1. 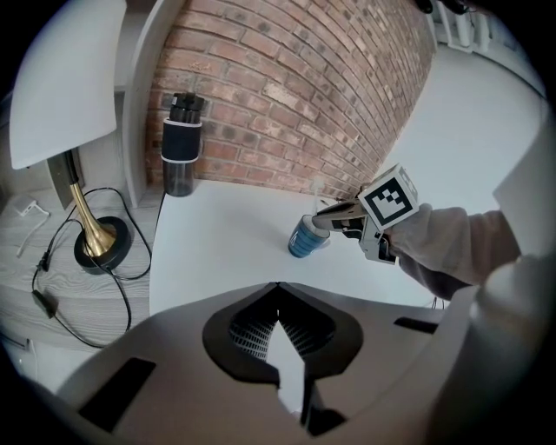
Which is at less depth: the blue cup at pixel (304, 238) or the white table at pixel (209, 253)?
the white table

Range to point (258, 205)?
43.8 centimeters

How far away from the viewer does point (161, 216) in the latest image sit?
24.0 centimeters

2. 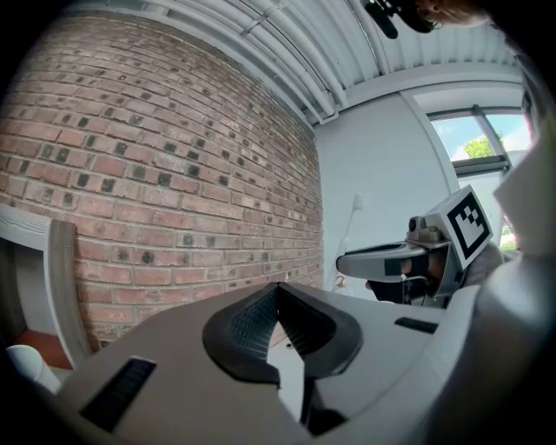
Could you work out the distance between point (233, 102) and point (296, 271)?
103.6 centimeters

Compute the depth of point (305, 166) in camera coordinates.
103.2 centimeters

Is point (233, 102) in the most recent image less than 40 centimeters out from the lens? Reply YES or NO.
NO

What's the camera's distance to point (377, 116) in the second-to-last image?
52.0 centimeters

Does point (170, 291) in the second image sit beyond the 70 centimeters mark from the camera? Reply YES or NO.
NO

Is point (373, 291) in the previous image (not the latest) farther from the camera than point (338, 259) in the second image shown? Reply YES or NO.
YES

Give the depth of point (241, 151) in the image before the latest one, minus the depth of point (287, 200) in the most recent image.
-37.0 centimeters

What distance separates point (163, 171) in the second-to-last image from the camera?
25.3 centimeters

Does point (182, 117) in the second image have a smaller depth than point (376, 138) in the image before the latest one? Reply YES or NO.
YES

